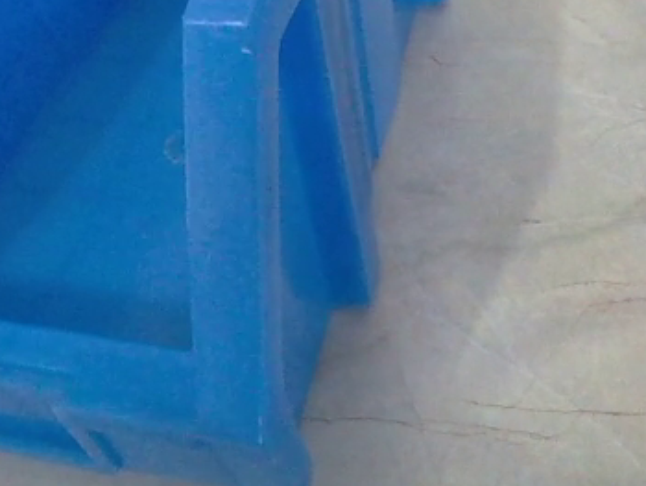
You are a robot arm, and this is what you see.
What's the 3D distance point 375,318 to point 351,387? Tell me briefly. Estimated: 0.020 m.
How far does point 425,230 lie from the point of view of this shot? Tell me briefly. Point 425,230 sits about 0.209 m away.
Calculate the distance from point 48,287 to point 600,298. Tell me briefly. It comes to 0.155 m.
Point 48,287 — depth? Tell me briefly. Around 0.215 m.
